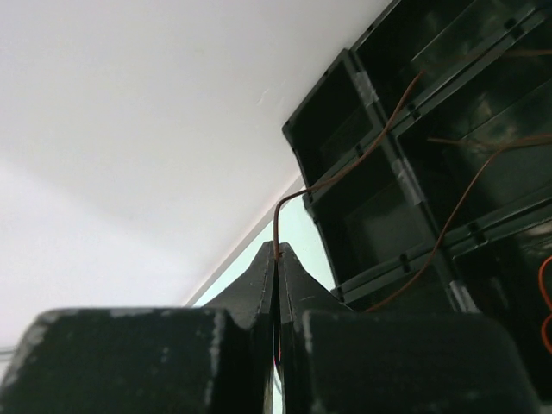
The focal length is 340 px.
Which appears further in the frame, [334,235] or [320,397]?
[334,235]

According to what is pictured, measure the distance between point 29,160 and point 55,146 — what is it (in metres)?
0.040

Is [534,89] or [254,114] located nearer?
[534,89]

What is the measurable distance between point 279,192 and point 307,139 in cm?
14.5

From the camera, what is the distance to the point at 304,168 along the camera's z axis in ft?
1.596

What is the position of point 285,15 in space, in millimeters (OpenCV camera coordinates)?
(6, -198, 341)

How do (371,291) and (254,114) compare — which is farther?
(254,114)

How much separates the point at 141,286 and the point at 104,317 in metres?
0.825

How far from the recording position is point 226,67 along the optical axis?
1.222 feet

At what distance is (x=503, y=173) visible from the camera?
0.304 metres

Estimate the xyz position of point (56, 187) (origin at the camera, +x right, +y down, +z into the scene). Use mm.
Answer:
(-300, -29, 448)

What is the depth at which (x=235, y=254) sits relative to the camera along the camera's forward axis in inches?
28.69

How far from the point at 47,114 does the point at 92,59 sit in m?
0.087

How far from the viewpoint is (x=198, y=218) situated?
1.993ft

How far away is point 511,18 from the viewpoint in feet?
0.792

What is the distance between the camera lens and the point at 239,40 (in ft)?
1.147

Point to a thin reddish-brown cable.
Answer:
(345, 172)

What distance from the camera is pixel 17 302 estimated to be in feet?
2.230
